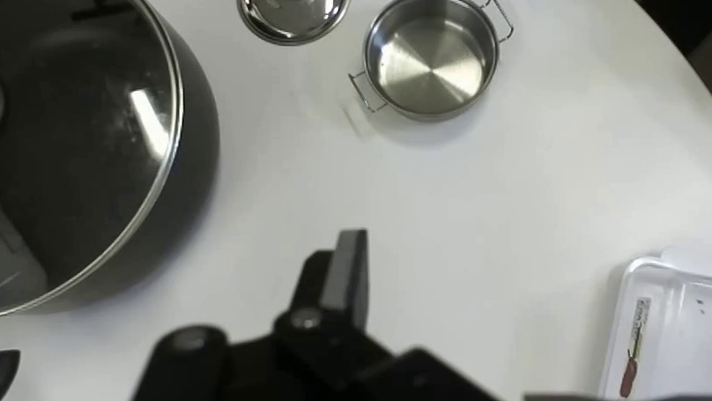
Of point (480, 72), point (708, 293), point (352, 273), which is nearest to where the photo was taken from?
point (352, 273)

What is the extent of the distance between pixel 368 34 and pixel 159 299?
263 millimetres

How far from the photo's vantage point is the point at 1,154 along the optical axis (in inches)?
18.00

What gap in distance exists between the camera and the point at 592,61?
0.508 metres

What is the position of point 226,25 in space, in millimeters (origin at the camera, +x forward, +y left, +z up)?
(561, 109, 150)

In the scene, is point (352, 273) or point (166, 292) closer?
point (352, 273)

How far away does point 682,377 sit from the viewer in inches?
17.05

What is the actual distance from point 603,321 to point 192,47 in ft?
1.313

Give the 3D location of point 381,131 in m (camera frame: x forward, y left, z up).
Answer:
(0.523, -0.021, 0.056)

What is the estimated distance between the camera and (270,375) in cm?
11.4

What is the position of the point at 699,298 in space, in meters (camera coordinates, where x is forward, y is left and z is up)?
(0.444, -0.246, -0.070)

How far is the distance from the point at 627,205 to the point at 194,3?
398 mm

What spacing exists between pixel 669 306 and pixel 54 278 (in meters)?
0.416

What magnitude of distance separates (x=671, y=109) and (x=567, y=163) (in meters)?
0.095

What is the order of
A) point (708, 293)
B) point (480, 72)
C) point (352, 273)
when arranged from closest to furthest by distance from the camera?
point (352, 273) < point (708, 293) < point (480, 72)

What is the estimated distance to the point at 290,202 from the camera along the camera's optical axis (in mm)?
524

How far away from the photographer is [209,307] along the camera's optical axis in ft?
1.696

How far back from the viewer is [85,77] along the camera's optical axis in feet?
1.513

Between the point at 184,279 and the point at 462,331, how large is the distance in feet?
0.722

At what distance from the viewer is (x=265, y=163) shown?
1.751 feet

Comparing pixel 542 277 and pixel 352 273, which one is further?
pixel 542 277

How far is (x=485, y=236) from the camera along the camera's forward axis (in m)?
0.493
